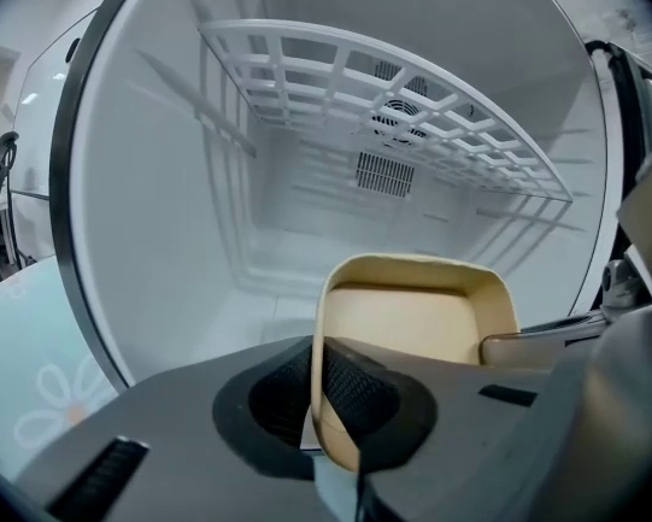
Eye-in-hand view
**Question:** Find the white mini fridge. Give the pixel, then the depth in cm.
**Answer:** 176,236, 8.6 centimetres

